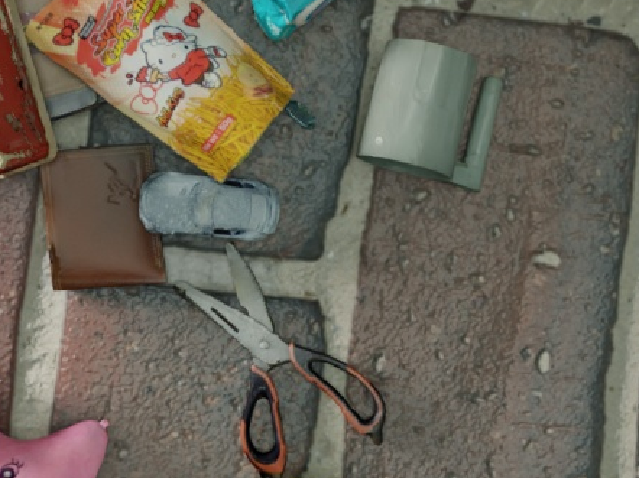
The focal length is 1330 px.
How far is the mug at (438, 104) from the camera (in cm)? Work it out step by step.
Opposite edges: (450, 46), (416, 175)
Physical size ≈ 11.3 cm
Apparent size = √((450 − 416)² + (175 − 46)²) = 133 px
Distance from the camera = focal length × physical size / apparent size = 1330 × 11.3 / 133 = 113.0 cm
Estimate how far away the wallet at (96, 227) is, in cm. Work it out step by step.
Opposite edges: (95, 148), (109, 287)
Physical size ≈ 11.9 cm
Apparent size = √((109 − 95)² + (287 − 148)²) = 140 px
Distance from the camera = focal length × physical size / apparent size = 1330 × 11.9 / 140 = 113.0 cm
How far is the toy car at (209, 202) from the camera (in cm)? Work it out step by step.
Opposite edges: (138, 200), (279, 216)
Physical size ≈ 12.0 cm
Apparent size = √((279 − 138)² + (216 − 200)²) = 142 px
Distance from the camera = focal length × physical size / apparent size = 1330 × 12.0 / 142 = 112.4 cm
